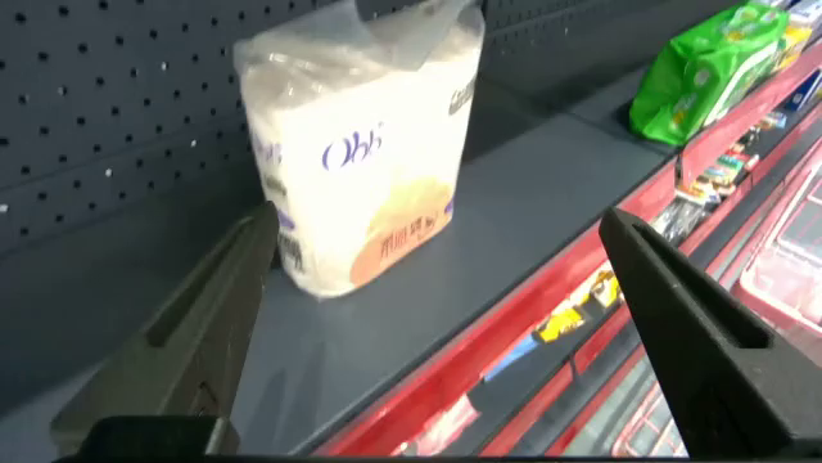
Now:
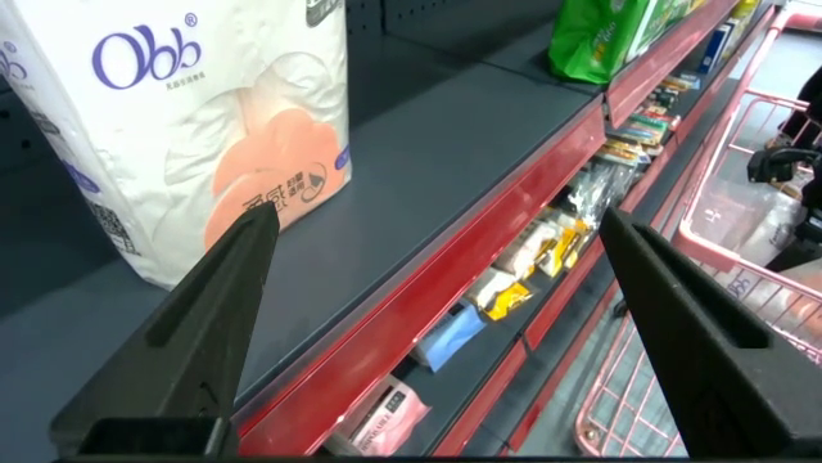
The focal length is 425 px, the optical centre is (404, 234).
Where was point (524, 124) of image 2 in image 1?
[602, 179]
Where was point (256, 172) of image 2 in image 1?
[393, 219]
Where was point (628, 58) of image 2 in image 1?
[705, 124]
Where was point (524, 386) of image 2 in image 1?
[565, 405]
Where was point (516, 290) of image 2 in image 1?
[570, 315]
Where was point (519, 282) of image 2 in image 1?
[573, 308]
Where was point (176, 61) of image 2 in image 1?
[367, 150]
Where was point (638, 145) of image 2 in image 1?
[709, 183]
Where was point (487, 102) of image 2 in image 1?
[569, 154]
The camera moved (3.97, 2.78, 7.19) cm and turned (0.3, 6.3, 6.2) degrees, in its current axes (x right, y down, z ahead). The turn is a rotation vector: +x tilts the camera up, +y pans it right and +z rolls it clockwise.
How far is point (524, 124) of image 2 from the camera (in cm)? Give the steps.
Same point in image 1: (602, 179)
Lens distortion: small
With the camera's turn undone = (602, 179) rotated by (-0.3, -6.3, -6.2) degrees = (541, 166)
Disparity in y = 166 - 124 = 42 px
Pixels from centre = 166 - 234 = -68 px
Depth = (focal length × move down - pixels from centre × move ahead) / disparity = (425 × 2.78 - (-68) × 7.19) / 42 = (1181.5 - (-488.92)) / 42 = 1670.42 / 42 = 39.8 cm
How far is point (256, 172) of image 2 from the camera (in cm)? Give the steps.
Same point in image 1: (393, 219)
Lens distortion: small
With the camera's turn undone = (393, 219) rotated by (-0.3, -6.3, -6.2) degrees = (345, 225)
Disparity in x = 345 - 256 = 89 px
Pixels from centre = 345 - 404 = -59 px
Depth = (focal length × move right - pixels from centre × move ahead) / disparity = (425 × 3.97 - (-59) × 7.19) / 89 = (1687.25 - (-424.21)) / 89 = 2111.46 / 89 = 23.7 cm
